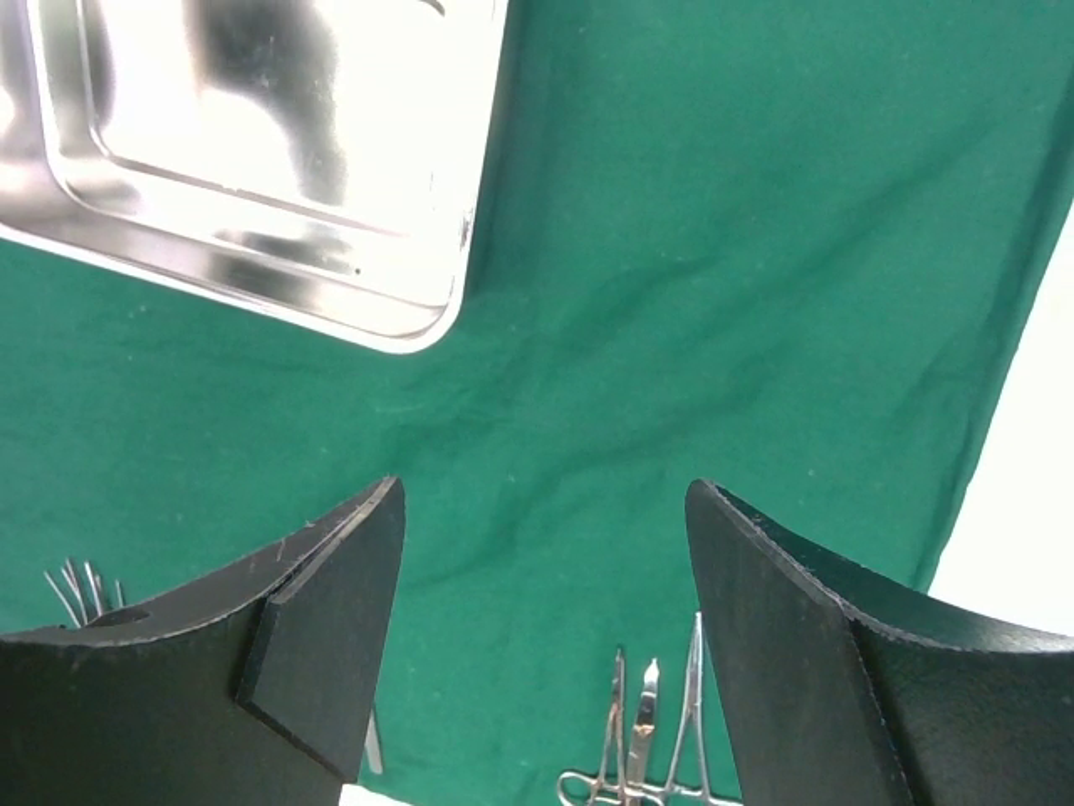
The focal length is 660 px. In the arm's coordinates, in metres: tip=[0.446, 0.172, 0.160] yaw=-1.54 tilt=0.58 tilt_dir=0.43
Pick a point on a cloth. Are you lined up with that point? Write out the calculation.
Cloth: pixel (774, 217)
Spot straight below the gripper: (630, 345)
Error right in the picture ≈ 0.053 m
Error up in the picture ≈ 0.053 m
Picture right, in the arm's axes = (cos(yaw), sin(yaw)) = (cos(-1.54), sin(-1.54)) = (0.031, -1.000)
Picture up, in the arm's axes = (-sin(yaw), cos(yaw)) = (1.000, 0.031)
Move = error right × picture right + error up × picture up = 0.053 × (0.031, -1.000) + 0.053 × (1.000, 0.031) = (0.055, -0.051) m
New position = tip + move = (0.446, 0.172) + (0.055, -0.051) = (0.501, 0.121) m
Distance to move = √(0.055² + (-0.051)²) = 0.075 m
Lined up (within 0.02 m)? 0.075 ≥ 0.02, so no
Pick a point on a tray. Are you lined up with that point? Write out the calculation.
Tray: pixel (274, 158)
Spot straight below the gripper: (630, 345)
Error right in the picture ≈ -0.158 m
Error up in the picture ≈ 0.074 m
Picture right, in the arm's axes = (cos(yaw), sin(yaw)) = (cos(-1.54), sin(-1.54)) = (0.031, -1.000)
Picture up, in the arm's axes = (-sin(yaw), cos(yaw)) = (1.000, 0.031)
Move = error right × picture right + error up × picture up = -0.158 × (0.031, -1.000) + 0.074 × (1.000, 0.031) = (0.069, 0.160) m
New position = tip + move = (0.446, 0.172) + (0.069, 0.160) = (0.515, 0.332) m
Distance to move = √(0.069² + 0.160²) = 0.174 m
Lined up (within 0.02 m)? 0.174 ≥ 0.02, so no
